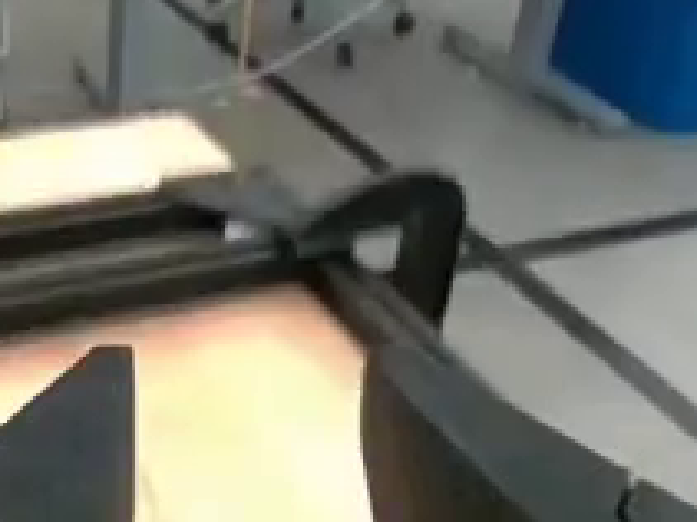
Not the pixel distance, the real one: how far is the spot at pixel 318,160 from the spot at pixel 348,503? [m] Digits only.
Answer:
2.16
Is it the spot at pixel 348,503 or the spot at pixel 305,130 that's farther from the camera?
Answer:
spot at pixel 305,130
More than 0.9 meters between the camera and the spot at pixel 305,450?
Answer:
Nope
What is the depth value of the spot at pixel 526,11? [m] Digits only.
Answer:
2.94
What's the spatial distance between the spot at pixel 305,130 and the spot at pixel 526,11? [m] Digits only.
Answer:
0.73
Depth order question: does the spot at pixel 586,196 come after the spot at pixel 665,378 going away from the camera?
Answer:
Yep
